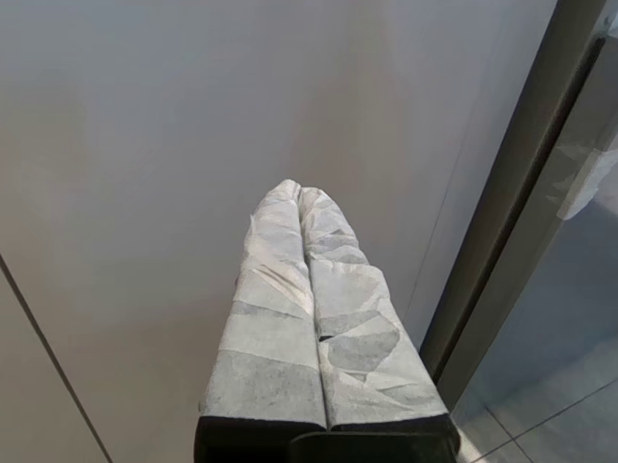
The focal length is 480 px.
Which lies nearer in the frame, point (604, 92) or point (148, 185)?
point (148, 185)

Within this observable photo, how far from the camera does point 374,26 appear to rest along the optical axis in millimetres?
386

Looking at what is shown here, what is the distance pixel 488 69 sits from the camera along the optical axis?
488mm

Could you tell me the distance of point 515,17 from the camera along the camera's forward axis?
18.14 inches

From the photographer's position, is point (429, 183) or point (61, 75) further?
point (429, 183)

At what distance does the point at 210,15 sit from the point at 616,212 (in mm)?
572

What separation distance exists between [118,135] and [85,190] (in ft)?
0.17

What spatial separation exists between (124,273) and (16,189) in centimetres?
12.9

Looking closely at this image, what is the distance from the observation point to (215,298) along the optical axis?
50.9 centimetres

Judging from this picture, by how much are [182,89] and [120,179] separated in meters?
0.09

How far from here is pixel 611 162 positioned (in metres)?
0.54

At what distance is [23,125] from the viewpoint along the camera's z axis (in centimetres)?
29.8

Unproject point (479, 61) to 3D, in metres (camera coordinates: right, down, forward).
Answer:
(0.160, -0.163, 0.475)

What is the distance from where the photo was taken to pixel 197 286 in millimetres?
483

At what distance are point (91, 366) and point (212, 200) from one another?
0.772 feet

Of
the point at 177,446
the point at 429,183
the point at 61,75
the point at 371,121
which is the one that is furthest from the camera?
the point at 177,446

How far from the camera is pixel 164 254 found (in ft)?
1.42

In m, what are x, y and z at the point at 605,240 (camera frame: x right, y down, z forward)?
(0.399, 0.012, 0.693)

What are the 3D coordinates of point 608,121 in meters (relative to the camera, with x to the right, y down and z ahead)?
(0.294, -0.110, 0.506)

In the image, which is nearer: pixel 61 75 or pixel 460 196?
pixel 61 75

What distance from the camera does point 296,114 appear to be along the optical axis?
0.40m

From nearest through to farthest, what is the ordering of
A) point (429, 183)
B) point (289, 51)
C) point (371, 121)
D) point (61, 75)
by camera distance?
point (61, 75) < point (289, 51) < point (371, 121) < point (429, 183)

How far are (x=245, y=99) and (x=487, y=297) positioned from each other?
1.723 feet
